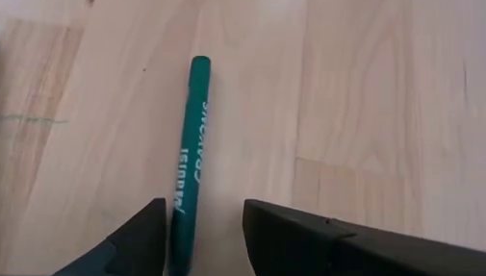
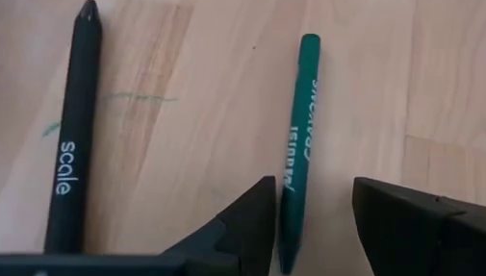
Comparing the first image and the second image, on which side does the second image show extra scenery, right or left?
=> Left.
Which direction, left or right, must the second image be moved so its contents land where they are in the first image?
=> Left.
